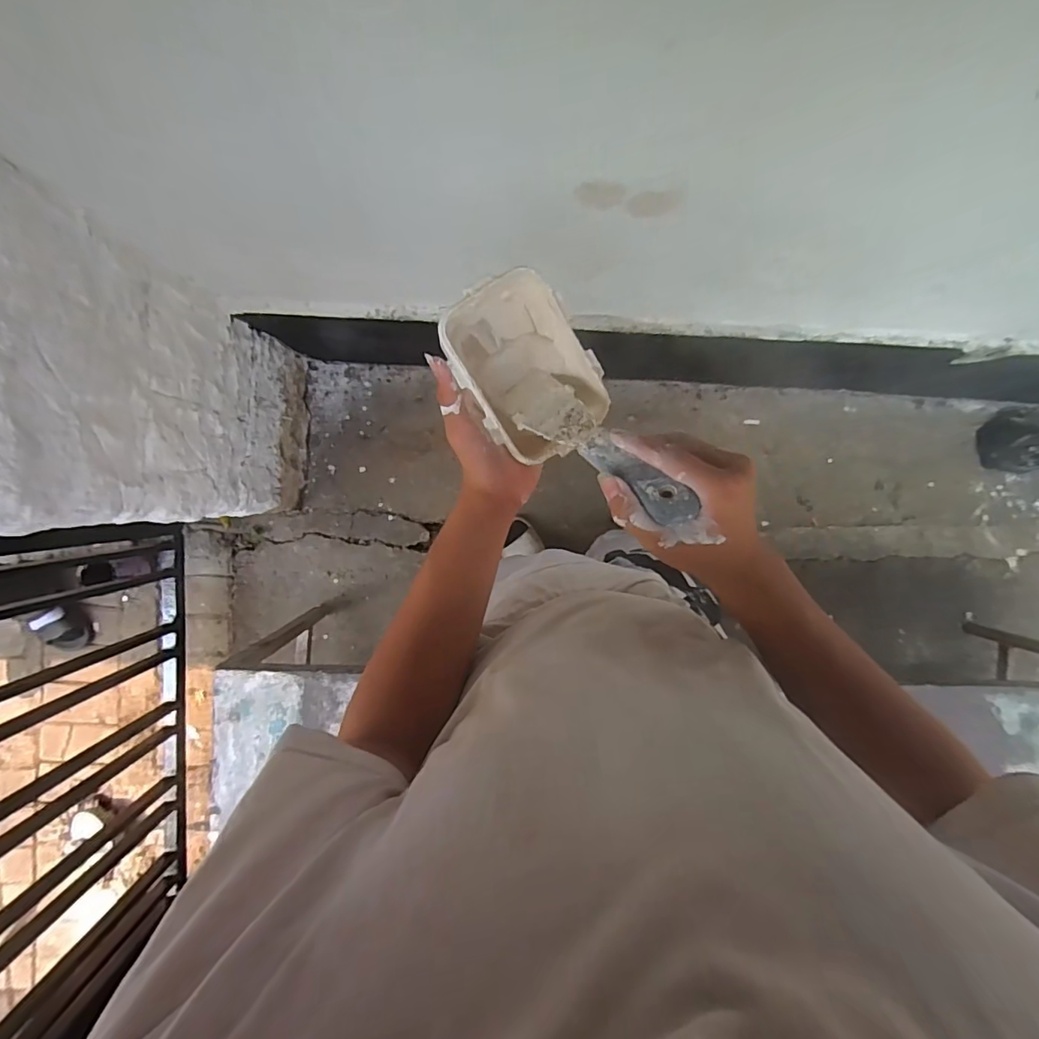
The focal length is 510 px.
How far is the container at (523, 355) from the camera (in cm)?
42.1
